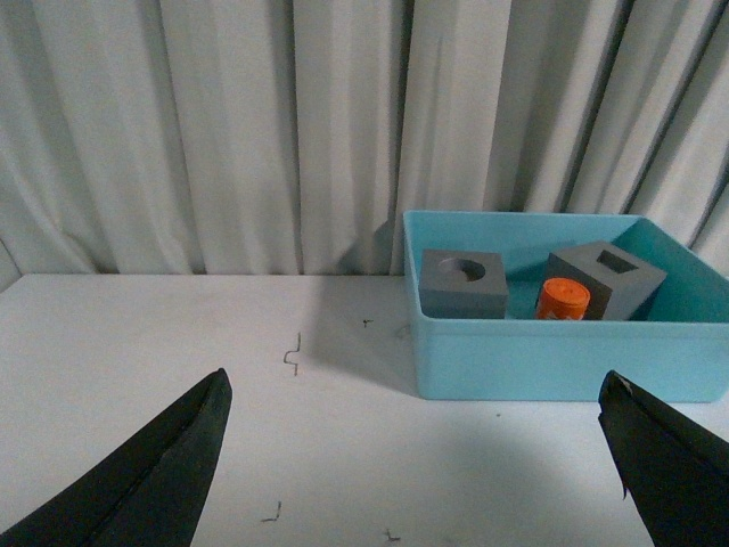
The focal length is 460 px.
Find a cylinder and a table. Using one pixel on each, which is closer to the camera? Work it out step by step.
Cylinder: pixel (560, 299), depth ~ 45.2 cm
Table: pixel (172, 343), depth ~ 50.9 cm
Comparison: 45.2 < 50.9
Answer: cylinder
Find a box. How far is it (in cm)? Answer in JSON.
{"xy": [535, 359], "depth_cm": 40.5}
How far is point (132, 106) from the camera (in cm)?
48.6
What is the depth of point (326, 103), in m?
0.488
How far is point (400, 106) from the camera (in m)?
0.505
